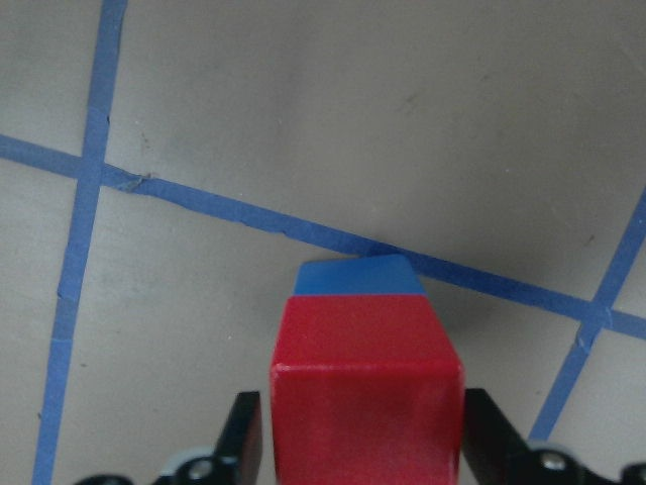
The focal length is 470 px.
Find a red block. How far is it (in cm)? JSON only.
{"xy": [368, 379], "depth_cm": 11.7}
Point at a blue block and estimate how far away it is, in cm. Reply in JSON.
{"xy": [380, 275], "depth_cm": 18.5}
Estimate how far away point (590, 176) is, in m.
0.20
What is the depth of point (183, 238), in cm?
21.0
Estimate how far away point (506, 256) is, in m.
0.21
